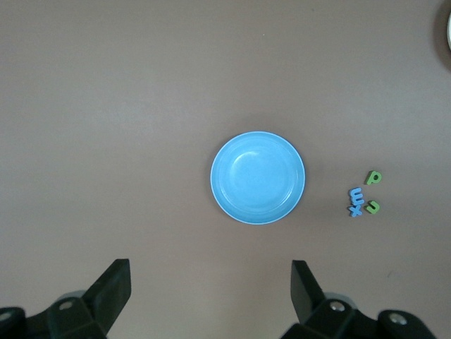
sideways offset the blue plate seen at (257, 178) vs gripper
right by 7.5 centimeters
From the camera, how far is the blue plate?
59.8 centimeters
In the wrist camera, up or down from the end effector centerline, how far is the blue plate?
up by 1.1 centimeters
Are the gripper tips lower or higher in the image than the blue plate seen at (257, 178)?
lower
